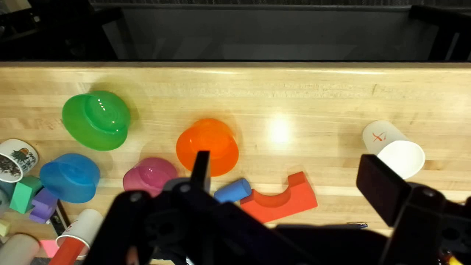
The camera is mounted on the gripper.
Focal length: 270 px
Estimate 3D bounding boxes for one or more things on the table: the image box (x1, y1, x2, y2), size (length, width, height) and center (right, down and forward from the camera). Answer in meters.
1. green bowl: [62, 91, 131, 151]; [0.115, 0.110, 0.036]; [-0.254, -0.021, 0.515] m

